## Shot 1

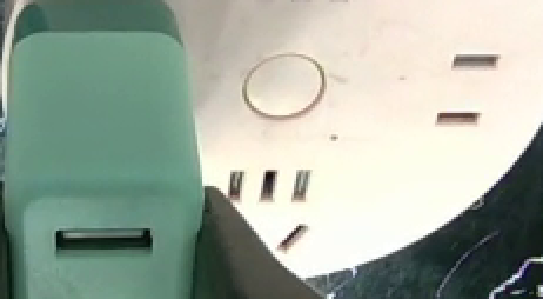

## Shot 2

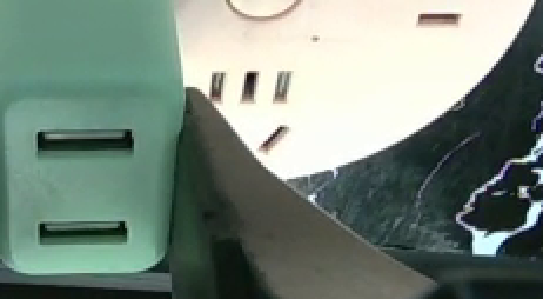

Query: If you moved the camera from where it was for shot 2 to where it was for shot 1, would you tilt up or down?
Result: up
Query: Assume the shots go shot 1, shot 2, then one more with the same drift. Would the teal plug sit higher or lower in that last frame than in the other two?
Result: higher
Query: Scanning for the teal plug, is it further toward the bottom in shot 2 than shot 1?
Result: no
